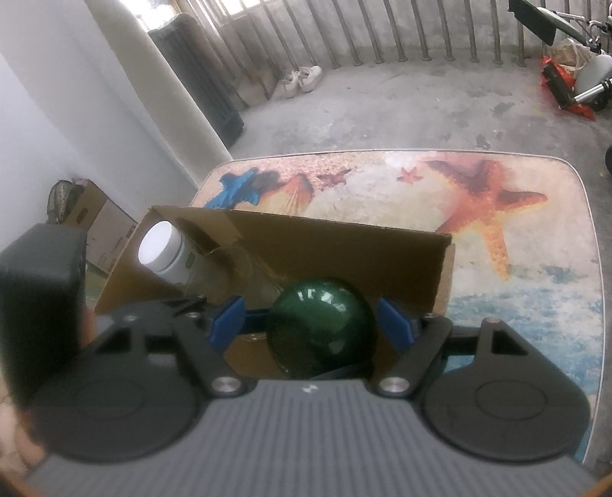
Based on this photo, what's the distance between the spot at pixel [525, 97] and the spot at pixel [419, 228]?
(A) 2.746 m
(B) 1.288 m
(C) 5.857 m
Answer:
B
How far into the scene is the spot at pixel [178, 174], counting from the camera?
(A) 1.905 m
(B) 1.166 m
Answer:
B
What's the depth to the spot at pixel [525, 97]?
(A) 1.495 m
(B) 0.962 m
(C) 0.619 m
(D) 0.399 m
Answer:
B
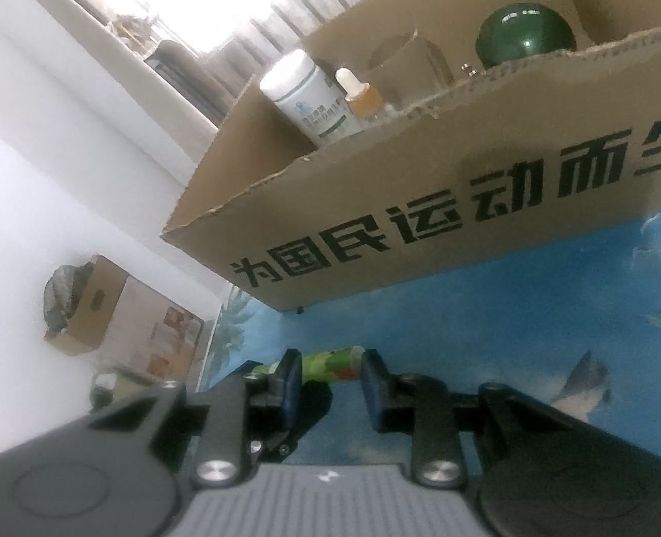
Based on this photo, what's the distance between the spot at pixel [250, 32] and the spot at pixel [463, 347]?
(A) 1.142 m
(B) 0.586 m
(C) 2.225 m
(D) 0.301 m
Answer:
C
How far into the scene is the spot at pixel [569, 363], counting from the camera?
(A) 0.147 m
(B) 0.101 m
(C) 0.069 m
(D) 0.213 m
Answer:
A
What's the depth to the spot at pixel [250, 32]?
(A) 1.847 m
(B) 0.877 m
Answer:
A
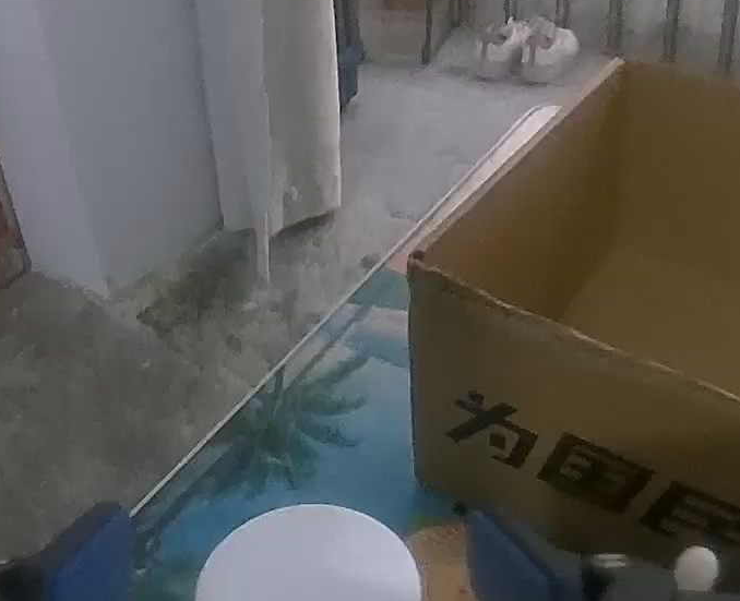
Based on this photo, what's the distance between the spot at pixel [84, 1] and the spot at pixel [525, 93]?
(A) 1.137 m
(B) 1.737 m
Answer:
A
How far into the scene is the spot at pixel [68, 56], counting from the camera?
(A) 1.060 m
(B) 0.644 m
Answer:
A
What's the depth to the spot at pixel [84, 1]?
(A) 2.329 m
(B) 0.695 m
(C) 1.040 m
(D) 1.556 m
Answer:
C
